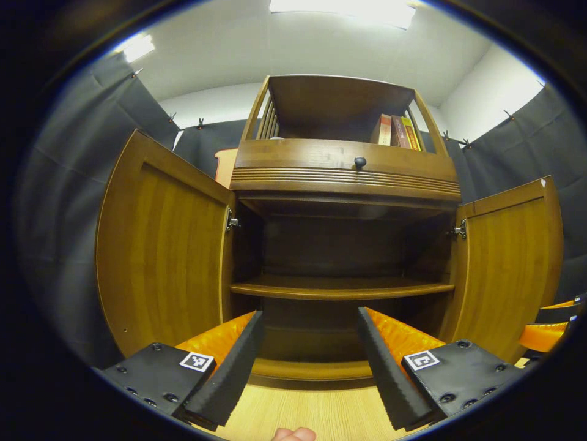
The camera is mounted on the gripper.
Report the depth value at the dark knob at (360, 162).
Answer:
38.0 centimeters or so.
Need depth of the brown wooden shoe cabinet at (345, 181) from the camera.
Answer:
Close to 37.9 centimeters.
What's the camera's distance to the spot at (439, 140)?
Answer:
Looks like 40.6 centimeters.
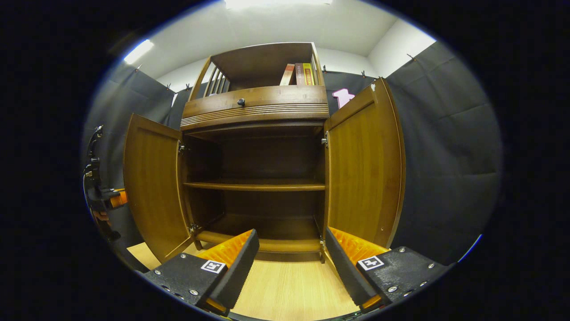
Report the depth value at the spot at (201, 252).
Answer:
46.3 centimeters or so.
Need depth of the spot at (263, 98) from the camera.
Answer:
Close to 44.6 centimeters.
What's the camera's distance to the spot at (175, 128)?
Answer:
Looks like 101.4 centimeters.
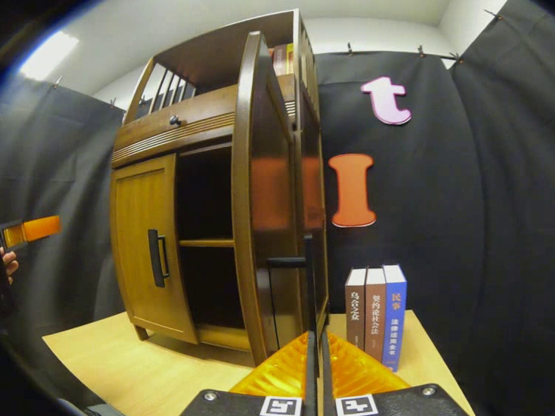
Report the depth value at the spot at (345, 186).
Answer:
85.3 centimeters or so.
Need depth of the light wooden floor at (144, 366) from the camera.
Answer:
Close to 42.7 centimeters.
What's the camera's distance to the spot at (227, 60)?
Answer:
Looks like 79.5 centimeters.
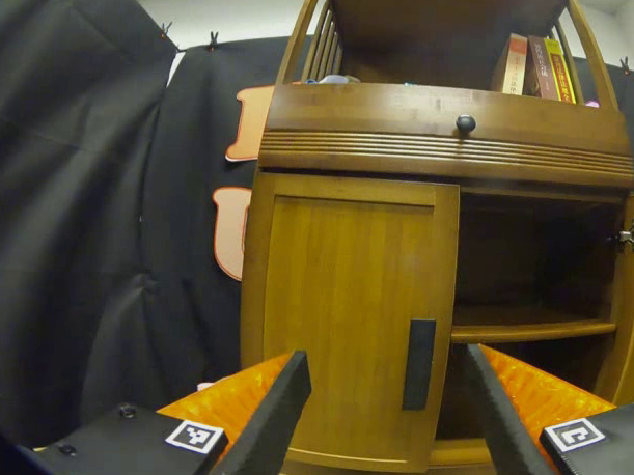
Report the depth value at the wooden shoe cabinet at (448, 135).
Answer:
40.5 centimeters or so.
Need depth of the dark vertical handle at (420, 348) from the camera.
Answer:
Close to 36.5 centimeters.
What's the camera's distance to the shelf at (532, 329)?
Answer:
Looks like 39.9 centimeters.
